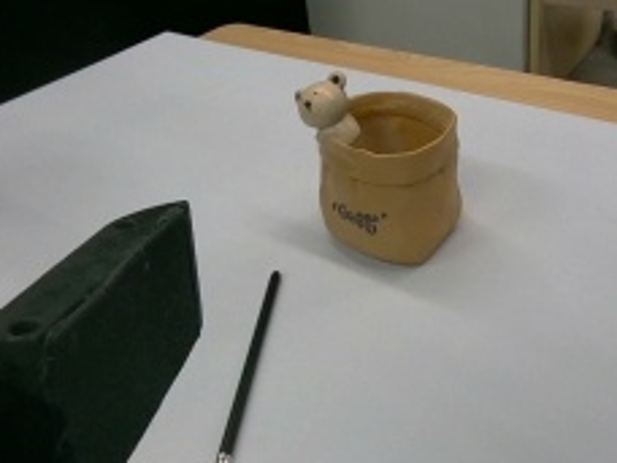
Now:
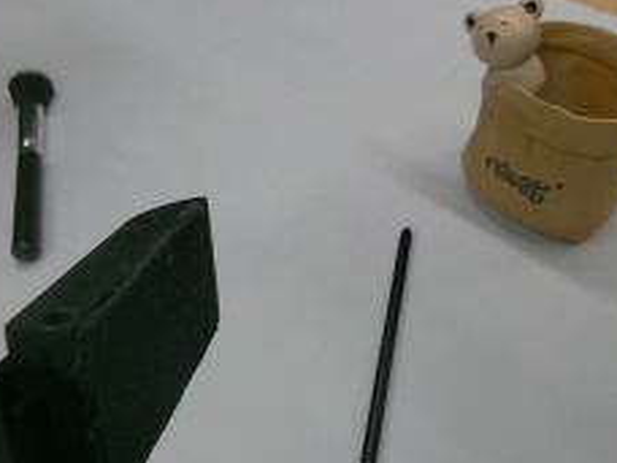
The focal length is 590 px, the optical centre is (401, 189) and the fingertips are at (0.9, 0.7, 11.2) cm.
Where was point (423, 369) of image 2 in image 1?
[280, 377]
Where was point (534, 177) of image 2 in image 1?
[364, 211]
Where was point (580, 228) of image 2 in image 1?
[413, 251]
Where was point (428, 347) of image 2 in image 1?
[286, 360]
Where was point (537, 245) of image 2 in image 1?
[385, 271]
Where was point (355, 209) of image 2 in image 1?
[236, 263]
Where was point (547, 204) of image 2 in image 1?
[380, 232]
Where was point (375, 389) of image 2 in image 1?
[237, 396]
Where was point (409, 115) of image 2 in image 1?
[288, 187]
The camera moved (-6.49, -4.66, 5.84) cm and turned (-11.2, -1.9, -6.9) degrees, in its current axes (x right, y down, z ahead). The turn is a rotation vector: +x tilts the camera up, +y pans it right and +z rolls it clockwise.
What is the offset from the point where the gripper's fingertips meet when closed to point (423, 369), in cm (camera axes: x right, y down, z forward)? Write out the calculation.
In image 1: (280, 377)
Lens distortion: small
With the camera's turn undone = (280, 377) rotated by (11.2, 1.9, 6.9) degrees = (291, 242)
Disparity in x = 291 - 423 = -132 px
Pixels from centre = 291 - 401 = -110 px
Depth = (focal length * move right - pixels from centre * move ahead) / disparity = (590 * (-6.49) - (-110) * 5.84) / (-132) = (-3829.1 - (-642.4)) / (-132) = -3186.7 / (-132) = 24.1 cm
Right of the camera = (x - centre x) * depth / focal length = (423 - 401) * 24.1 / 590 = 0.9 cm
Down from the camera = (y - centre y) * depth / focal length = (369 - 189) * 24.1 / 590 = 7.4 cm
Offset = (right, down, depth) - fingertips = (0.9, 7.4, 24.1) - (0.9, 0.7, 11.2) = (0.0, 6.7, 12.9) cm
Between the fingers? no
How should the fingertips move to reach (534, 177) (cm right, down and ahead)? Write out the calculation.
In image 1: (364, 211)
Lens distortion: small
With the camera's turn undone = (364, 211) rotated by (11.2, 1.9, 6.9) degrees = (388, 92)
Disparity in x = 388 - 534 = -146 px
Pixels from centre = 388 - 401 = -13 px
Depth = (focal length * move right - pixels from centre * move ahead) / disparity = (590 * (-6.49) - (-13) * 5.84) / (-146) = (-3829.1 - (-75.92)) / (-146) = -3753.18 / (-146) = 25.7 cm
Right of the camera = (x - centre x) * depth / focal length = (534 - 401) * 25.7 / 590 = 5.8 cm
Down from the camera = (y - centre y) * depth / focal length = (177 - 189) * 25.7 / 590 = -0.5 cm
Offset = (right, down, depth) - fingertips = (5.8, -0.5, 25.7) - (0.9, 0.7, 11.2) = (4.9, -1.2, 14.5) cm
Between the fingers? no
